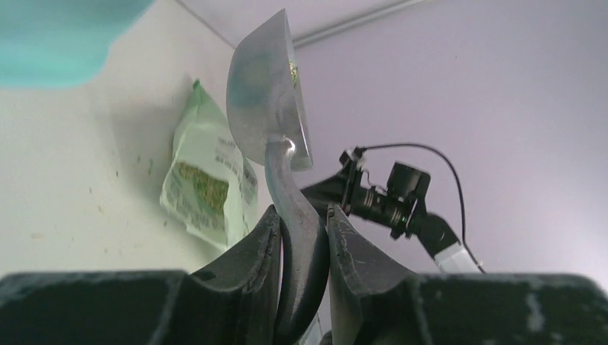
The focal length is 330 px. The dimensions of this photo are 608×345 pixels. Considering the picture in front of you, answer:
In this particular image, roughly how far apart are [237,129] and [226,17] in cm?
70.6

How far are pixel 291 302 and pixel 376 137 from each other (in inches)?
33.51

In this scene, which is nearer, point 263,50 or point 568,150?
point 263,50

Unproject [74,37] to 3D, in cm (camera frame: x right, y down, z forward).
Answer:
(-14.9, -8.8, 21.3)

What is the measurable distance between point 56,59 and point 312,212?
0.221 meters

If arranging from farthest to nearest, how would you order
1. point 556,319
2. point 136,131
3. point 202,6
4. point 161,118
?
point 202,6 > point 161,118 > point 136,131 > point 556,319

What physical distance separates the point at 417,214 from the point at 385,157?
0.357 meters

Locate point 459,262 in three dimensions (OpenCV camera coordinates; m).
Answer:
(0.263, 0.153, 0.549)

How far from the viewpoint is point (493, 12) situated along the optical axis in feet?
2.724

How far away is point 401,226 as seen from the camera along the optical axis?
0.579 metres

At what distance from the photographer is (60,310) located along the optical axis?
32mm

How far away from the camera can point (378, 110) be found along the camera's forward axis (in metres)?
0.911

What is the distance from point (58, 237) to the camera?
30.6 centimetres

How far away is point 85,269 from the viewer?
1.054ft

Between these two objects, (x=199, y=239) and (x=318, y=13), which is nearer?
(x=199, y=239)

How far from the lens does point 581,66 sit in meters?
0.778

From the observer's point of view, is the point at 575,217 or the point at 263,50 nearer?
the point at 263,50

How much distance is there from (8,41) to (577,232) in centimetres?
104.9

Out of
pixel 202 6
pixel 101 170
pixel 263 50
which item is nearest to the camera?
pixel 263 50

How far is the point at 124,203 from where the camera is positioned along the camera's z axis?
1.276 ft

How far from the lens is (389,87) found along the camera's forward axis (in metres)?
0.902

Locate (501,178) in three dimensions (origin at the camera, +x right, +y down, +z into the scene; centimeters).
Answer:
(50.6, 1.6, 82.6)

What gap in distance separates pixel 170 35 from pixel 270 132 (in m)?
0.530
